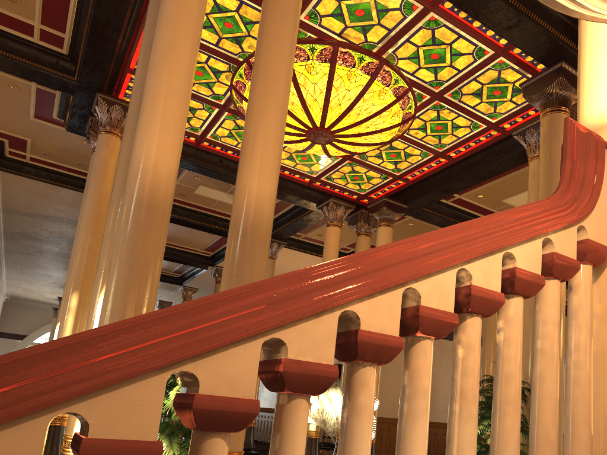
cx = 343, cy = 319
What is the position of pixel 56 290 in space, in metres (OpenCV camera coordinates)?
(-14.78, -1.47, 26.41)

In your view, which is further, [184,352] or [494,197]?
[494,197]

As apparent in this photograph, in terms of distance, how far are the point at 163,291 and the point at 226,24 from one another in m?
19.0

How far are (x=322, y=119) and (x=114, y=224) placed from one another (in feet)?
14.3

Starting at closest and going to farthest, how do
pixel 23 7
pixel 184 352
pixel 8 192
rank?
pixel 184 352 < pixel 23 7 < pixel 8 192

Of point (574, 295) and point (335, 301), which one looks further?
point (574, 295)

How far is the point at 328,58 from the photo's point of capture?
6.99 m

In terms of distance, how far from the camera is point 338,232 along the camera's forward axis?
11370 millimetres

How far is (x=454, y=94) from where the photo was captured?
7828 millimetres

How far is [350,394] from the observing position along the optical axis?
897 mm

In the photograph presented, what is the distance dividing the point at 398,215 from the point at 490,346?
4.00 m

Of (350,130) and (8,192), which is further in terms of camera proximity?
(8,192)

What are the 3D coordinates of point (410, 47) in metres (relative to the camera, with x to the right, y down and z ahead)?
(0.84, -3.66, 6.93)

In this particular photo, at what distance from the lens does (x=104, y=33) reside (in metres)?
6.75

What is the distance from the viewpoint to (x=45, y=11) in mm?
6876

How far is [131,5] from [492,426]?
723 cm

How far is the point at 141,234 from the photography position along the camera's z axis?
365cm

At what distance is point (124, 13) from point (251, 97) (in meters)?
3.36

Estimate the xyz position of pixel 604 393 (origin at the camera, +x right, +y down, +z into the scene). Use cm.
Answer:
(66, 19, 130)

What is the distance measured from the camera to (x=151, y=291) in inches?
145

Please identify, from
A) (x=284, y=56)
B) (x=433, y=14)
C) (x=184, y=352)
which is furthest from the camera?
(x=433, y=14)

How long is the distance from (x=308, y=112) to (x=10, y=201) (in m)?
11.0

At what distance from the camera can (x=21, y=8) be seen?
6864mm
